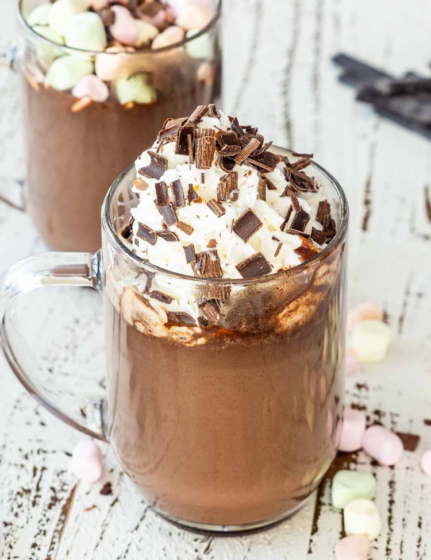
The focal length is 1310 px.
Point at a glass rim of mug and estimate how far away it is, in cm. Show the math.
Pixel: (225, 281)
Endpoints: (110, 242), (346, 233)
Apparent size = sqrt((346 - 110)**2 + (242 - 233)**2) = 236 px
True size ~ 7.9 cm
Depth = focal length * true size / apparent size = 1310 * 7.9 / 236 = 43.9 cm
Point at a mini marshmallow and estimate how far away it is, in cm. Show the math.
Pixel: (67, 72)
Endpoints: (45, 81), (92, 62)
Apparent size = sqrt((92 - 45)**2 + (81 - 62)**2) = 51 px
True size ~ 2.1 cm
Depth = focal length * true size / apparent size = 1310 * 2.1 / 51 = 53.9 cm
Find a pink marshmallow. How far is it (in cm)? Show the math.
Pixel: (352, 430)
Endpoints: (349, 452), (356, 410)
Apparent size = sqrt((356 - 349)**2 + (452 - 410)**2) = 43 px
True size ~ 1.7 cm
Depth = focal length * true size / apparent size = 1310 * 1.7 / 43 = 51.8 cm
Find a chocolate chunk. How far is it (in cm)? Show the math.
Pixel: (204, 151)
Endpoints: (202, 169), (207, 136)
Apparent size = sqrt((207 - 202)**2 + (169 - 136)**2) = 33 px
True size ~ 1.1 cm
Depth = focal length * true size / apparent size = 1310 * 1.1 / 33 = 43.7 cm
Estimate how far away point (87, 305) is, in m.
0.605
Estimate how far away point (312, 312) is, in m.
0.439
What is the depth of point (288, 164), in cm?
46.3
